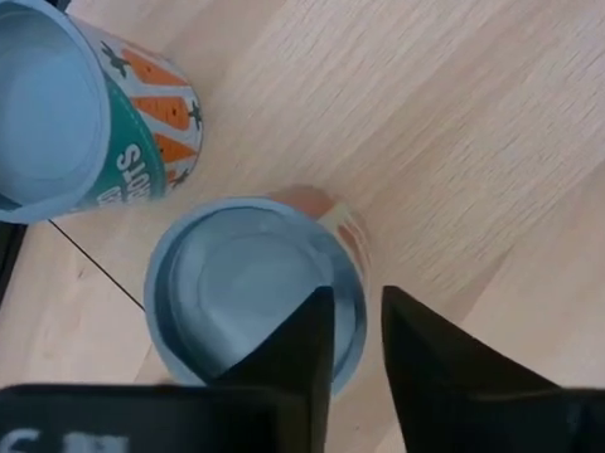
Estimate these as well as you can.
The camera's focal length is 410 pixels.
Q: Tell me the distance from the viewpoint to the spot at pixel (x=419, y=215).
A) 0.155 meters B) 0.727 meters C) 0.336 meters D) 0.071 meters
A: A)
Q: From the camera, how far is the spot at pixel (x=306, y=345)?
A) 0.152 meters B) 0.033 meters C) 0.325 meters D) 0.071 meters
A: D)
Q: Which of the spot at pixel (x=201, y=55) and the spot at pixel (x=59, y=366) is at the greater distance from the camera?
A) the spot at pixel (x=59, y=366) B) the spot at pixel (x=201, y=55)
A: A)
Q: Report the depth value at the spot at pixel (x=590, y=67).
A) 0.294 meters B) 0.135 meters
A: B)
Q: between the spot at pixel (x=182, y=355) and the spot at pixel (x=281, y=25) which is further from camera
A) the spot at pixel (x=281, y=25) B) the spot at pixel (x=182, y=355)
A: A)
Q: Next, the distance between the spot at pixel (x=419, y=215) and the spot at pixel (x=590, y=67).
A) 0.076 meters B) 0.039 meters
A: A)
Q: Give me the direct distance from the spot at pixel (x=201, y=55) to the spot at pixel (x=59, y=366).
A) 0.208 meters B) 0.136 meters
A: A)
